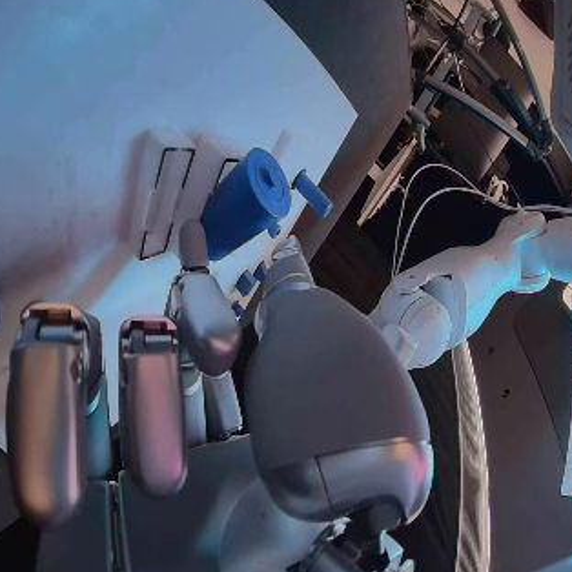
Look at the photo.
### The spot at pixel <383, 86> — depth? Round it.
About 12 inches from the camera.

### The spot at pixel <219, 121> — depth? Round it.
About 5 inches from the camera.

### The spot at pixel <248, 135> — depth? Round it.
About 6 inches from the camera.

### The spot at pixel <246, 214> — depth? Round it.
About 5 inches from the camera.

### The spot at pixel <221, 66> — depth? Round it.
About 4 inches from the camera.

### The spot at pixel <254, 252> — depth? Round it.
About 11 inches from the camera.

